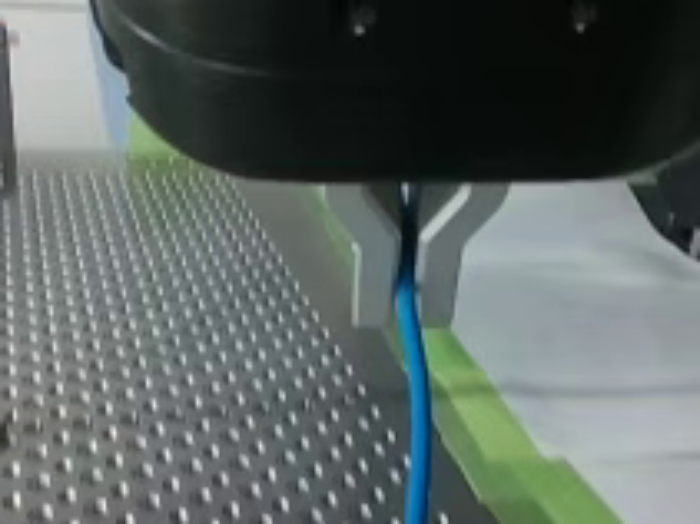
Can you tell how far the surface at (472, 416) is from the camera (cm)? Roughly 47.4 centimeters.
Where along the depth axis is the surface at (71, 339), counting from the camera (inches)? It's roughly 19.9 inches from the lens.
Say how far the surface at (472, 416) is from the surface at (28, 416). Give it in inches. That's roughly 7.9 inches.
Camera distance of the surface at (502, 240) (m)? 0.709 meters from the camera.
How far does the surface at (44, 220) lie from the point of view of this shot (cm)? It's about 64.2 centimeters away.
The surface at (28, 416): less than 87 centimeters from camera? Yep
